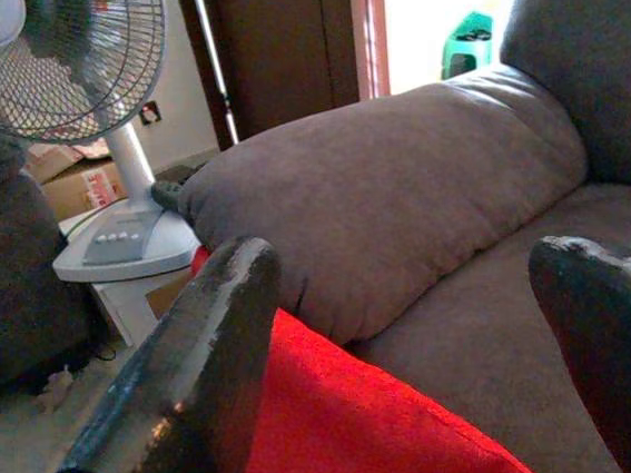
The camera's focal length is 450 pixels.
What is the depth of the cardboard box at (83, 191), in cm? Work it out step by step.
True size ~ 10.0 cm
Edges: (74, 165), (90, 209)
Apparent size = sqrt((90 - 74)**2 + (209 - 165)**2) = 47 px
Depth = focal length * true size / apparent size = 450 * 10.0 / 47 = 95.7 cm
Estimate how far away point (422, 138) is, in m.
0.52
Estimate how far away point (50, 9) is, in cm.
52.8
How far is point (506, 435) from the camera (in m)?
0.33
